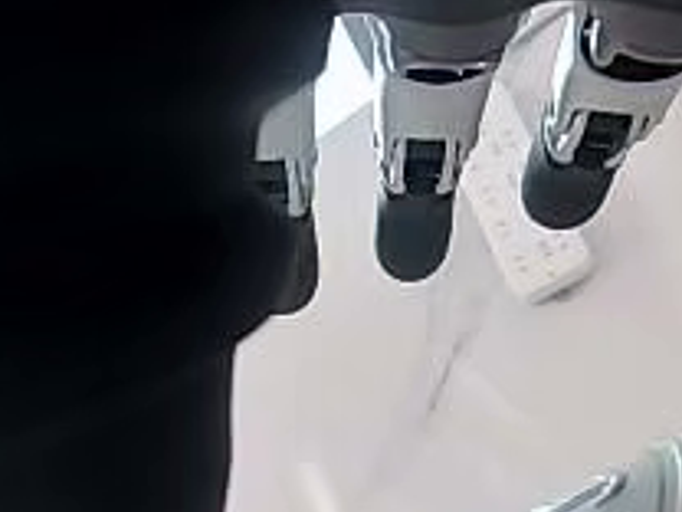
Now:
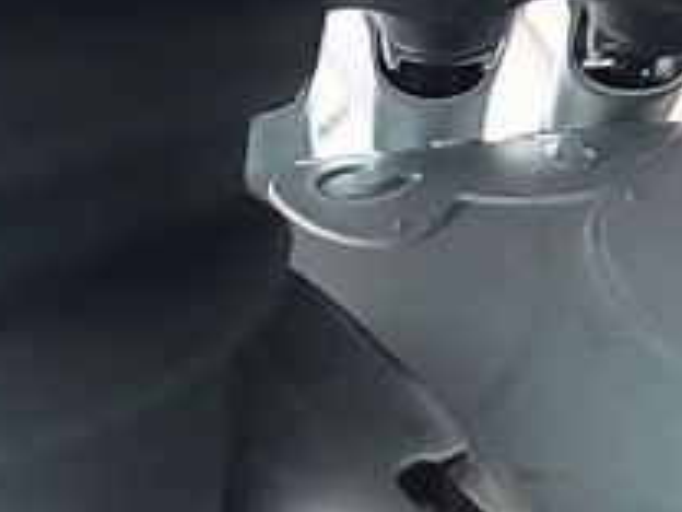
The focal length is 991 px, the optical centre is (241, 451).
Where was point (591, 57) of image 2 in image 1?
on the gripper
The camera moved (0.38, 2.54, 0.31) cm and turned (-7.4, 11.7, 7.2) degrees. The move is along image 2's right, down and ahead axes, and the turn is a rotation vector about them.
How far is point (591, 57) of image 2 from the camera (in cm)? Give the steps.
Same point in image 1: it moves with the camera, so can't triangulate
Estimated depth ≈ 10.8 cm
